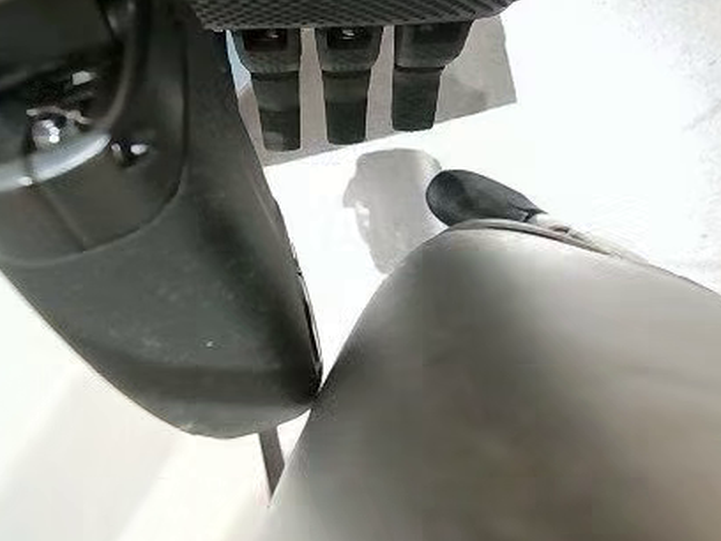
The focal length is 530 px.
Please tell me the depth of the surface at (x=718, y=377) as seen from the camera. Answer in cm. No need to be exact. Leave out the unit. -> 7
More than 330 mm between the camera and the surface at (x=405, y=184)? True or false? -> True.
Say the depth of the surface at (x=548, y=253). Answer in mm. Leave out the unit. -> 105
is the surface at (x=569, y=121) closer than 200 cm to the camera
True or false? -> True.
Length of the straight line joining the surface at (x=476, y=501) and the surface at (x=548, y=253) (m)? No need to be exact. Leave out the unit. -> 0.06
